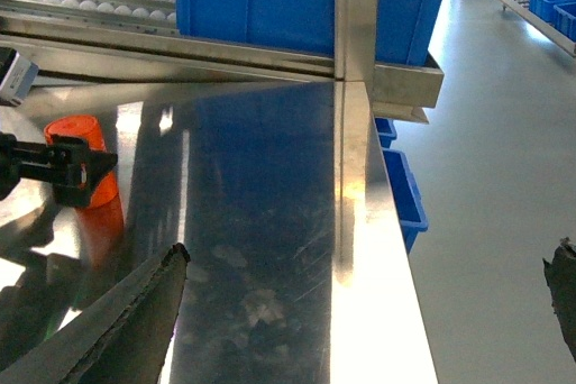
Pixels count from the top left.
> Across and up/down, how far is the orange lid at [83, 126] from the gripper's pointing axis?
Left: 24.2 cm, then down: 11.8 cm.
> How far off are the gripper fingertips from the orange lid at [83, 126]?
Approximately 40.4 cm.
